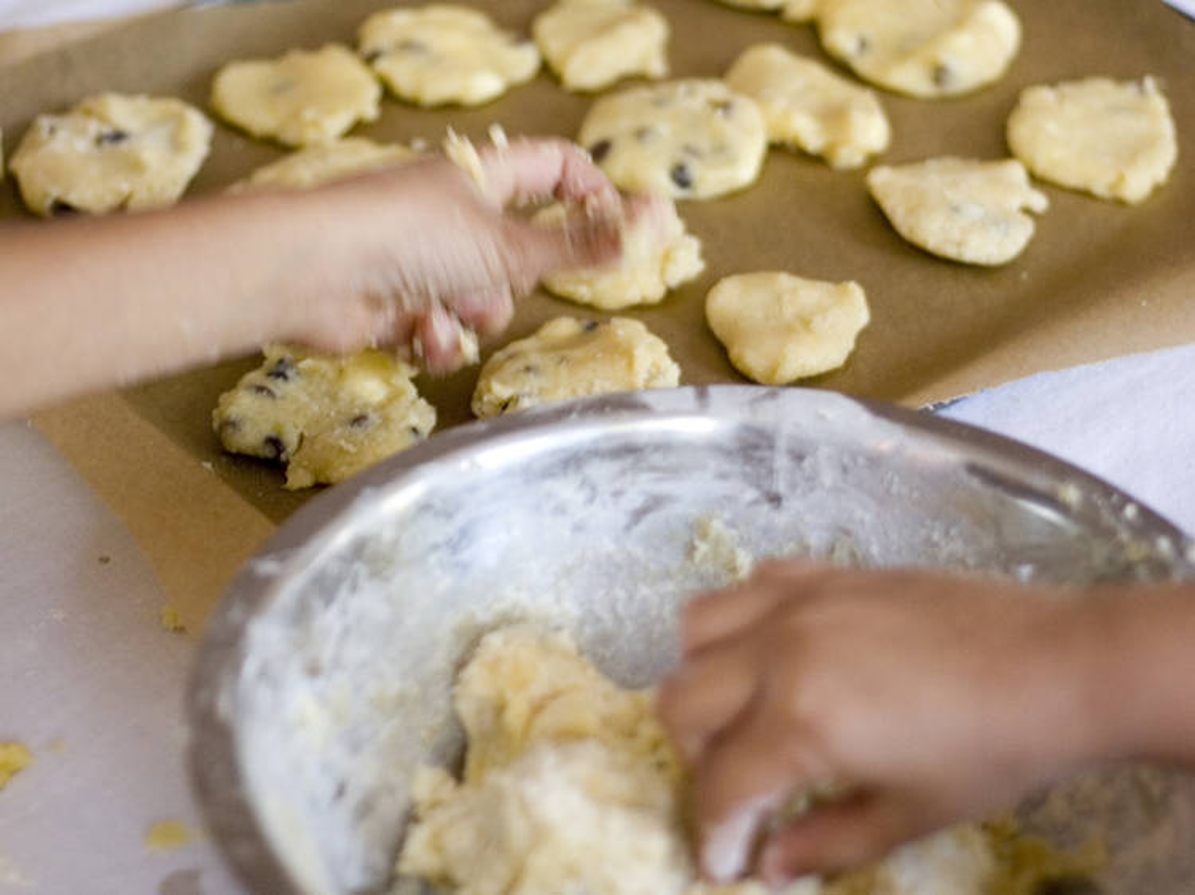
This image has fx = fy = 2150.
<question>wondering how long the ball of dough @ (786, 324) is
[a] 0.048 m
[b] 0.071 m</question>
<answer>[a] 0.048 m</answer>
